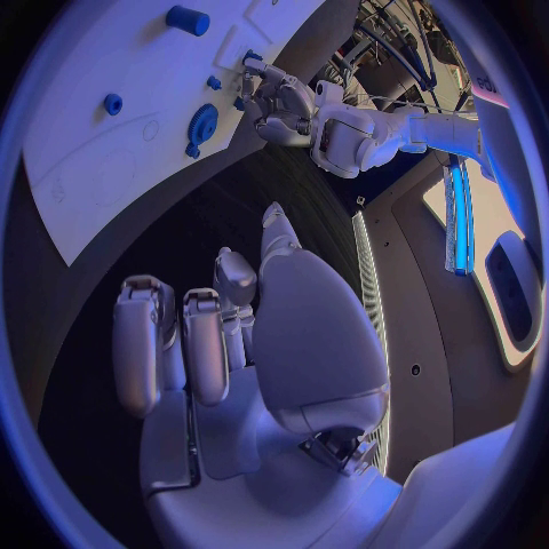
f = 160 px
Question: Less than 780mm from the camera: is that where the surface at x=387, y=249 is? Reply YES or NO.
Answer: NO.

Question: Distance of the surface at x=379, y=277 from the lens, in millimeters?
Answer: 1642

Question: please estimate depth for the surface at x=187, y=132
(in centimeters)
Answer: 18

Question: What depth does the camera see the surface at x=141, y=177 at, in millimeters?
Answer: 158

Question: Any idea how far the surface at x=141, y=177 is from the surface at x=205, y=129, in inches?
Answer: 5

